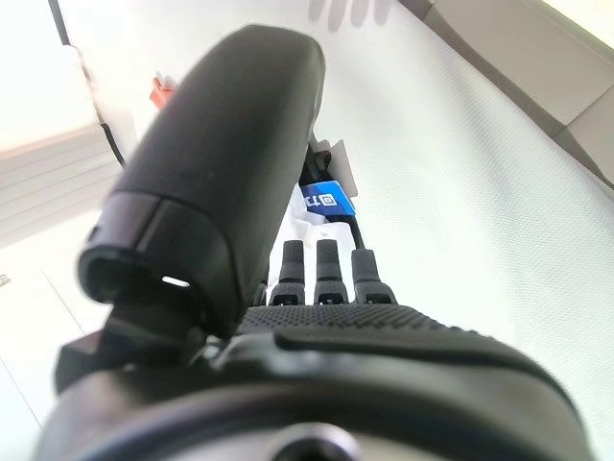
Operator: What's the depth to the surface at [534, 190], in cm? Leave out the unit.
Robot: 31.5
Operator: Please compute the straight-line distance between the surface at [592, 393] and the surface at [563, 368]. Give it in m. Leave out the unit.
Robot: 0.038
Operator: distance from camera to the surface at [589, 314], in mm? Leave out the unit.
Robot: 298
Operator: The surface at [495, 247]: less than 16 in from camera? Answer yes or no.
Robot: yes
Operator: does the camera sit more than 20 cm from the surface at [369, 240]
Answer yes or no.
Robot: yes
